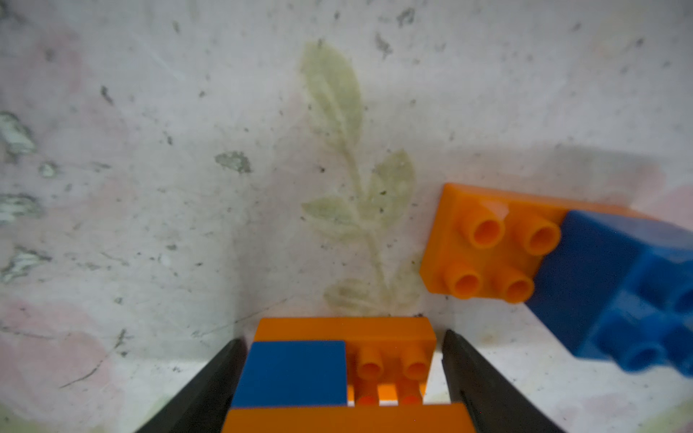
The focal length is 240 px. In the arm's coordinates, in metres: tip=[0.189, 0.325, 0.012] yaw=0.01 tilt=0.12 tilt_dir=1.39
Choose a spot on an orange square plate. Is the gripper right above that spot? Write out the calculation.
Orange square plate: pixel (484, 254)
Where the gripper would land: (344, 350)
Error right in the image ~ 0.039 m
Error up in the image ~ 0.045 m
Image right, in the arm's axes = (cos(yaw), sin(yaw)) = (cos(0.01), sin(0.01)) = (1.000, 0.010)
Image up, in the arm's axes = (-sin(yaw), cos(yaw)) = (-0.010, 1.000)
Move = error right * image right + error up * image up = 0.039 * (1.000, 0.010) + 0.045 * (-0.010, 1.000) = (0.039, 0.045) m
Goal = tip + move = (0.189, 0.325) + (0.039, 0.045) = (0.228, 0.370) m
Length of the move = sqrt(0.039**2 + 0.045**2) = 0.060 m
Lined up (within 0.02 m)? 0.060 >= 0.02, so no
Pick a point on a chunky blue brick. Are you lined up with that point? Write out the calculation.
Chunky blue brick: pixel (607, 285)
Where the gripper would land: (344, 350)
Error right in the image ~ 0.060 m
Error up in the image ~ 0.045 m
Image right, in the arm's axes = (cos(yaw), sin(yaw)) = (cos(0.01), sin(0.01)) = (1.000, 0.010)
Image up, in the arm's axes = (-sin(yaw), cos(yaw)) = (-0.010, 1.000)
Move = error right * image right + error up * image up = 0.060 * (1.000, 0.010) + 0.045 * (-0.010, 1.000) = (0.060, 0.046) m
Goal = tip + move = (0.189, 0.325) + (0.060, 0.046) = (0.249, 0.371) m
Length of the move = sqrt(0.060**2 + 0.046**2) = 0.076 m
Lined up (within 0.02 m)? 0.076 >= 0.02, so no
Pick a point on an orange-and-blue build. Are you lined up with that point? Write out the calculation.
Orange-and-blue build: pixel (390, 329)
Where the gripper would land: (344, 350)
Error right in the image ~ 0.016 m
Error up in the image ~ 0.013 m
Image right, in the arm's axes = (cos(yaw), sin(yaw)) = (cos(0.01), sin(0.01)) = (1.000, 0.010)
Image up, in the arm's axes = (-sin(yaw), cos(yaw)) = (-0.010, 1.000)
Move = error right * image right + error up * image up = 0.016 * (1.000, 0.010) + 0.013 * (-0.010, 1.000) = (0.016, 0.013) m
Goal = tip + move = (0.189, 0.325) + (0.016, 0.013) = (0.205, 0.338) m
Length of the move = sqrt(0.016**2 + 0.013**2) = 0.021 m
Lined up (within 0.02 m)? 0.021 >= 0.02, so no
